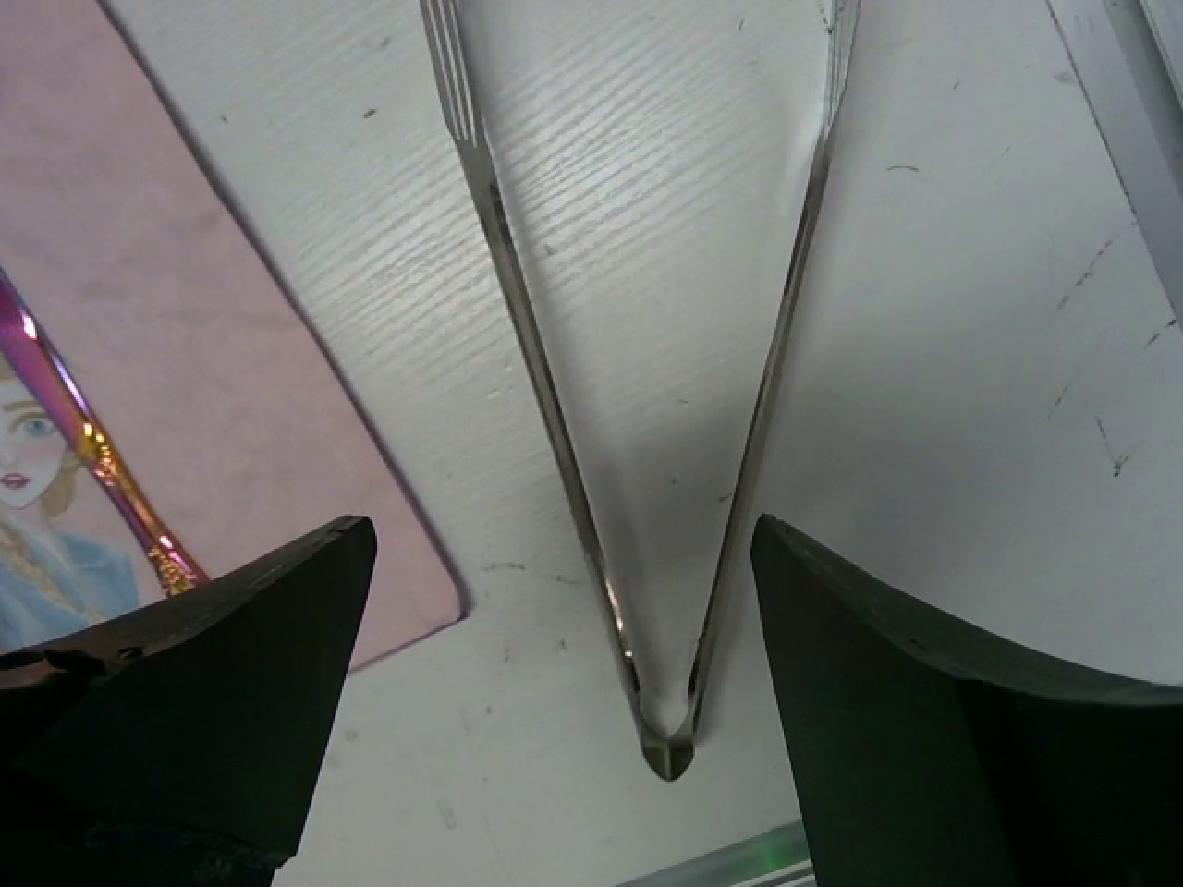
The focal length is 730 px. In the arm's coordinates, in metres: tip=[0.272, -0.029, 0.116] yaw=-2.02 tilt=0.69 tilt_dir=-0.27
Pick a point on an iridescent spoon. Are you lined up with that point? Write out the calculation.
Iridescent spoon: at (39, 364)
Where the gripper would land, going straight down: (618, 441)
Error right in the picture ≈ -0.216 m
Error up in the picture ≈ 0.024 m
Picture right, in the arm's axes = (cos(yaw), sin(yaw)) = (cos(-2.02), sin(-2.02)) = (-0.434, -0.901)
Picture up, in the arm's axes = (-sin(yaw), cos(yaw)) = (0.901, -0.434)
Move = error right × picture right + error up × picture up = -0.216 × (-0.434, -0.901) + 0.024 × (0.901, -0.434) = (0.115, 0.184) m
Goal = tip + move = (0.272, -0.029) + (0.115, 0.184) = (0.387, 0.155) m
Distance to move = √(0.115² + 0.184²) = 0.217 m
Lined up (within 0.02 m)? 0.217 ≥ 0.02, so no
